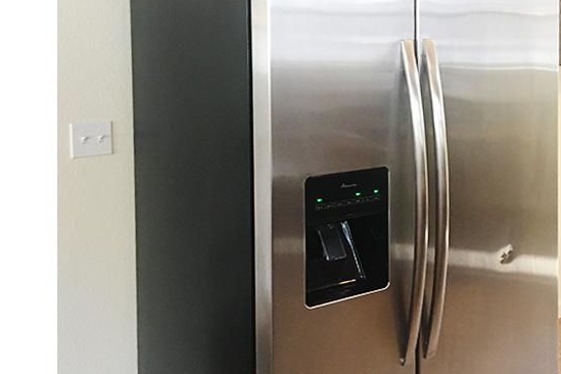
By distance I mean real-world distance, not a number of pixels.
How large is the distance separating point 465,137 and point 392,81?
0.91 ft

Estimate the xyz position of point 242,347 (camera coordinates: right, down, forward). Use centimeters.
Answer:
(-9, 36, 190)

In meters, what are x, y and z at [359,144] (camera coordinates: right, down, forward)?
(0.18, -0.10, 1.88)

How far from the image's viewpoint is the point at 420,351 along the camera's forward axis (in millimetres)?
2032

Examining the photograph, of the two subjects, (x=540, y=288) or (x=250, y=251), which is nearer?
(x=250, y=251)

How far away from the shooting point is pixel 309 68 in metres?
1.81

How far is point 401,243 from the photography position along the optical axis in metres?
1.96

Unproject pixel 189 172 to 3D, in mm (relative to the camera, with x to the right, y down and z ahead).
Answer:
(-224, -36, 2112)

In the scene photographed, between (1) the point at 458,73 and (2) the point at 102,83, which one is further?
(2) the point at 102,83

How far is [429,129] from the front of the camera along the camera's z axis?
6.41 ft

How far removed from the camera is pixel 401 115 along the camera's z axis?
1.93 m

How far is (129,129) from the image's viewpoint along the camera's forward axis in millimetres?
2540

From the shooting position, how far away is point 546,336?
7.65ft

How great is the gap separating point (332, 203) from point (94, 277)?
3.21ft

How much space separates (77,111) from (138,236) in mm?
396

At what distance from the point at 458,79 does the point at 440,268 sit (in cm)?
47

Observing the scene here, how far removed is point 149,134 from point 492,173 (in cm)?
94

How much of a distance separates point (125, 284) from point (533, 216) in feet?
4.05

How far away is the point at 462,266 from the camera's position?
6.85 ft

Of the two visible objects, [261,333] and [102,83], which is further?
[102,83]

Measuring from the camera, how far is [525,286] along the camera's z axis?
2.25 m
